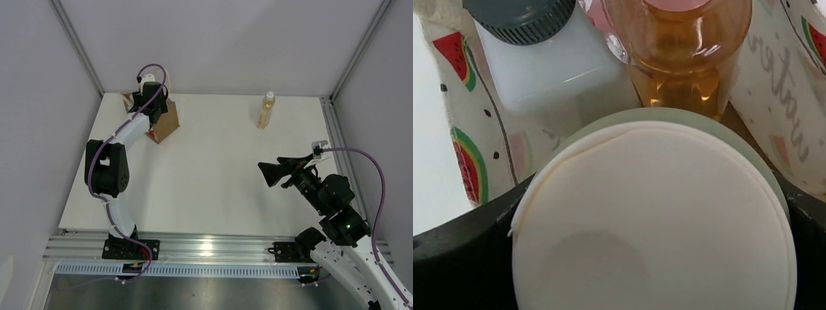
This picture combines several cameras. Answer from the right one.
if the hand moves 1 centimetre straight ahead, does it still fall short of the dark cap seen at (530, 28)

yes

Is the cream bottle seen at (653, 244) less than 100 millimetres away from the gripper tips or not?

yes

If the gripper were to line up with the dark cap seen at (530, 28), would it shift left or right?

Confirmed: left.

